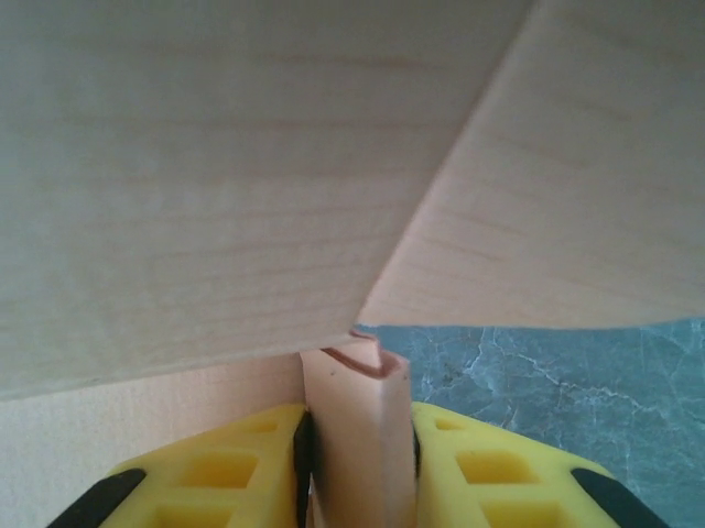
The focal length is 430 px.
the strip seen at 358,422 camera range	73 millimetres
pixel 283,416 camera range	82 millimetres
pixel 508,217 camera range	61 millimetres
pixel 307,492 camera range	86 millimetres
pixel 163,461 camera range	65 millimetres
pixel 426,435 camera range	74 millimetres
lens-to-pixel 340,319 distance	71 millimetres
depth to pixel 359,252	61 millimetres
